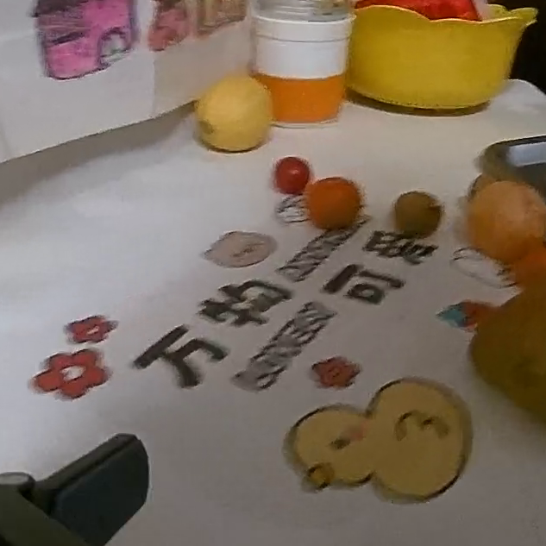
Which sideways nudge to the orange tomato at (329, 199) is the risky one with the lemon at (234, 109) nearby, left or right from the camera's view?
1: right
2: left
2: left
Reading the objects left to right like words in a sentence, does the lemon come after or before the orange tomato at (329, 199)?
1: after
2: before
2: before
